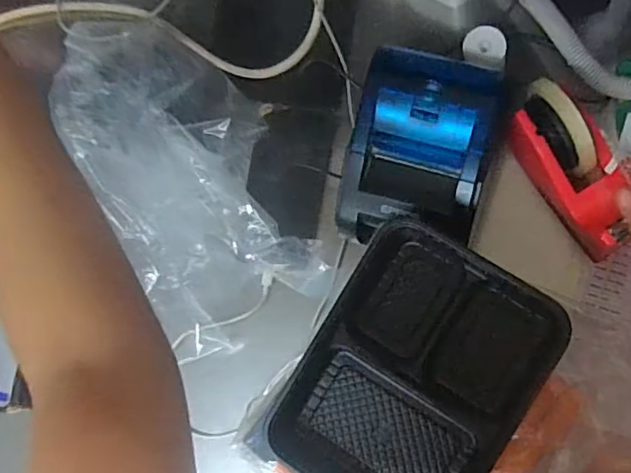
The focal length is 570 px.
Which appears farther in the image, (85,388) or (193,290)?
(193,290)

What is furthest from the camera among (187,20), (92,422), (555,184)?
(187,20)

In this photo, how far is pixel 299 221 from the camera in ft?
2.04

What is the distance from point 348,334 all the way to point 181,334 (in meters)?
0.23

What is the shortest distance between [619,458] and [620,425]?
0.03 metres

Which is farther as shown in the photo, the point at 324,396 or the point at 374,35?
the point at 374,35

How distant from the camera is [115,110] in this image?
0.61 meters

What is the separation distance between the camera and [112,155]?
0.61 metres

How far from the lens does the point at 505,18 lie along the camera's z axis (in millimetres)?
587

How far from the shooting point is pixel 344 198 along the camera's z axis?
0.52 metres

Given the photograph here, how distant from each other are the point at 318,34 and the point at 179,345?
0.35 metres

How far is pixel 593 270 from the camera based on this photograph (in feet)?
1.69

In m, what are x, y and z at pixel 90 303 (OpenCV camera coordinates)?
(-0.117, 0.037, 0.323)

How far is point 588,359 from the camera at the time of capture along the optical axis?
510 millimetres

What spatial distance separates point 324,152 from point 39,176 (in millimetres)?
332

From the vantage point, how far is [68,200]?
332 mm

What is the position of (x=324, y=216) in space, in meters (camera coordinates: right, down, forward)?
(0.013, -0.019, 0.611)

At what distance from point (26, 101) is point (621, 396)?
20.56 inches

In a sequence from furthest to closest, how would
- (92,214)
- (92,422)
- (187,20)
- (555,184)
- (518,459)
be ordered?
(187,20)
(555,184)
(518,459)
(92,214)
(92,422)

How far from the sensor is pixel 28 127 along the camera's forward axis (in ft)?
1.08

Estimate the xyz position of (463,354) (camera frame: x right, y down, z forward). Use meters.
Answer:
(0.118, 0.094, 0.430)

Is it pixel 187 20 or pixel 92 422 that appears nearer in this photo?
pixel 92 422

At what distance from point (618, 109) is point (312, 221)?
0.33 meters
